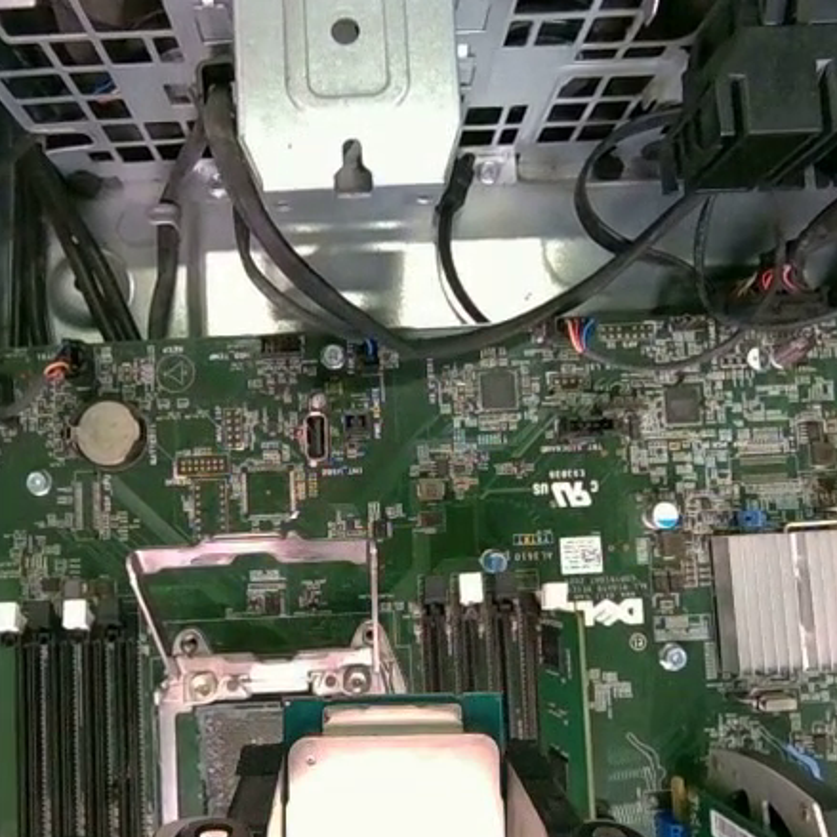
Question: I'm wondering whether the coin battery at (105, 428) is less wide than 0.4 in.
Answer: no

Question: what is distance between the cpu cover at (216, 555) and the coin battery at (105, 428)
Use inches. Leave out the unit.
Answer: 2.1

